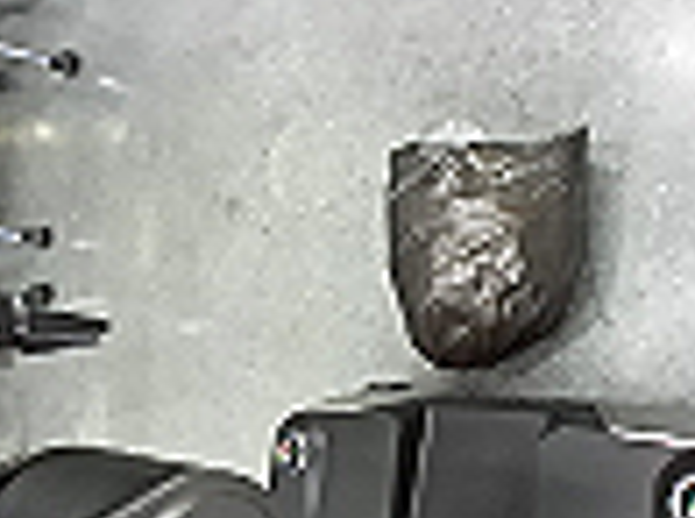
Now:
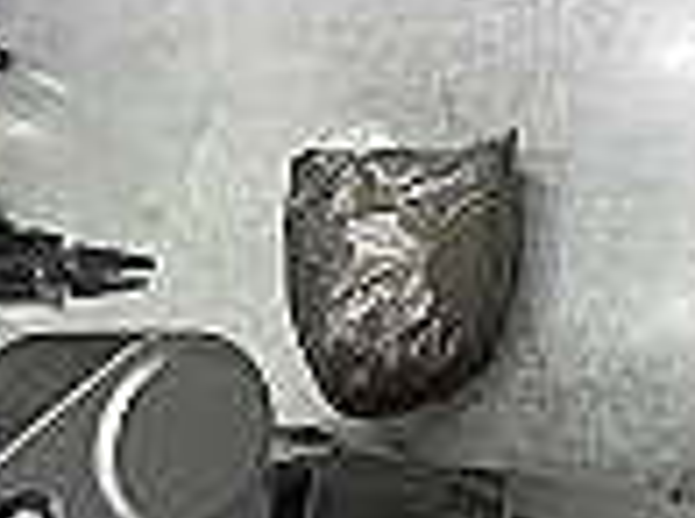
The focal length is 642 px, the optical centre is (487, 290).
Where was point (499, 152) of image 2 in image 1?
[574, 144]
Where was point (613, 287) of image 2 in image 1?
[669, 256]
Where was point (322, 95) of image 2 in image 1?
[398, 96]
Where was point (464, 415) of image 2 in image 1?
[538, 367]
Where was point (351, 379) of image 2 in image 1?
[449, 335]
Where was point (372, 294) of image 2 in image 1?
[471, 263]
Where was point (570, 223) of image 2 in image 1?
[632, 203]
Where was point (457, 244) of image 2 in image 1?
[542, 220]
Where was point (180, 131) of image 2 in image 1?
[258, 129]
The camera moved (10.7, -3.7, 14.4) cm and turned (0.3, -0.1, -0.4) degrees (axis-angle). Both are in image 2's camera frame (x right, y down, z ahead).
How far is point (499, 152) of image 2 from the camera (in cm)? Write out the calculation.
In image 1: (574, 144)
Lens distortion: small
Without the rotation = (574, 144) rotated by (-0.3, 0.1, 0.4) degrees = (576, 148)
Parallax in x = 576 - 499 = 77 px
Pixels from centre = 576 - 487 = 89 px
Depth = (focal length * move right - pixels from centre * move ahead) / parallax = (642 * 10.7 - 89 * 14.4) / 77 = (6869.4 - 1281.6) / 77 = 5587.8 / 77 = 72.6 cm
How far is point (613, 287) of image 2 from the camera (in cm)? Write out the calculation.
In image 1: (669, 256)
Lens distortion: small
Without the rotation = (669, 256) rotated by (-0.3, 0.1, 0.4) degrees = (670, 261)
Parallax in x = 670 - 613 = 57 px
Pixels from centre = 670 - 487 = 183 px
Depth = (focal length * move right - pixels from centre * move ahead) / parallax = (642 * 10.7 - 183 * 14.4) / 57 = (6869.4 - 2635.2) / 57 = 4234.2 / 57 = 74.3 cm
